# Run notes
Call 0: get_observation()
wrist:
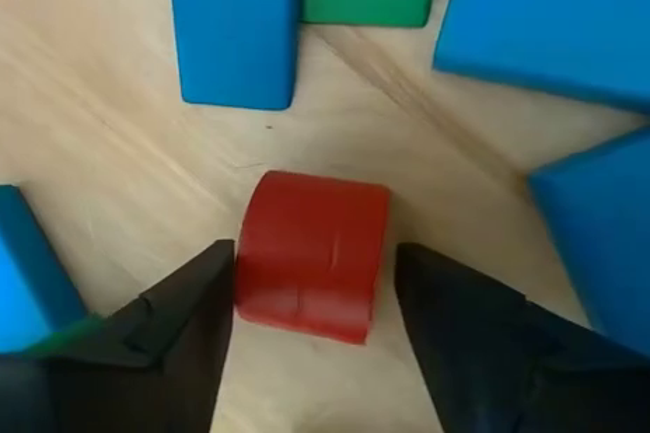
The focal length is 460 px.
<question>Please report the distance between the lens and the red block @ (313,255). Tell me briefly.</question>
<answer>9.3cm, roughly.</answer>
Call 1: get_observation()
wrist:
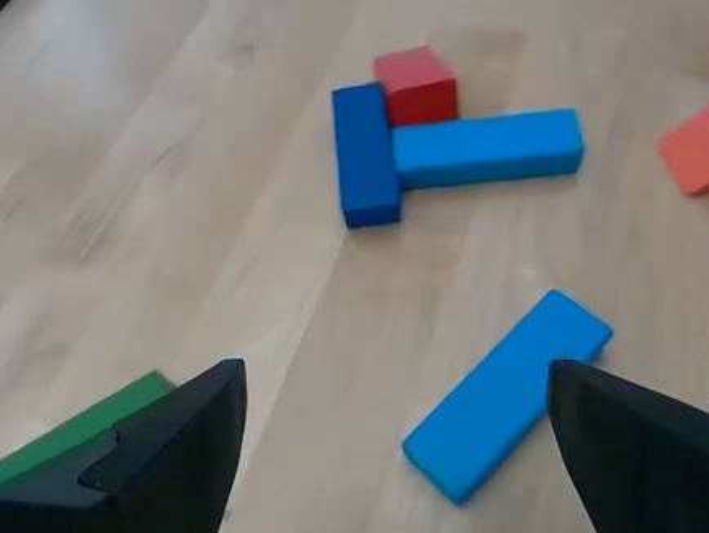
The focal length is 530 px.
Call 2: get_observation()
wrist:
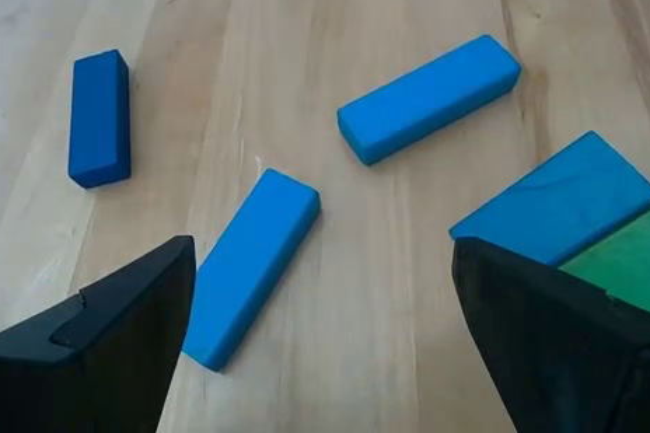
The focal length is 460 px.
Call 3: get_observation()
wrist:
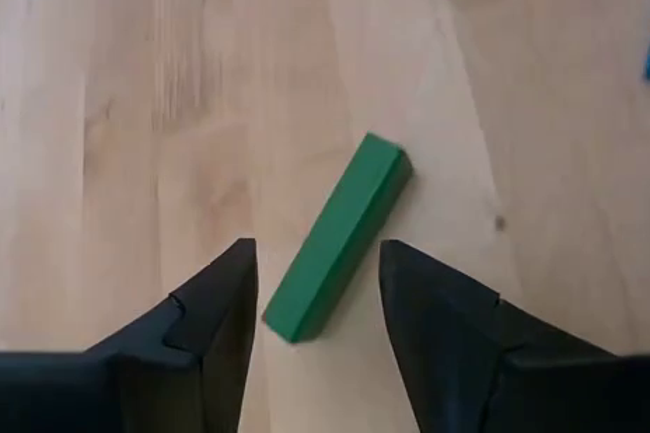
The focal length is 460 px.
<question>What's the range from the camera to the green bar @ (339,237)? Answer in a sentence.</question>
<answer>The depth is 15.0cm.</answer>
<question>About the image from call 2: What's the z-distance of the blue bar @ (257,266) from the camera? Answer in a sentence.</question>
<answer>It's about 16.6cm away.</answer>
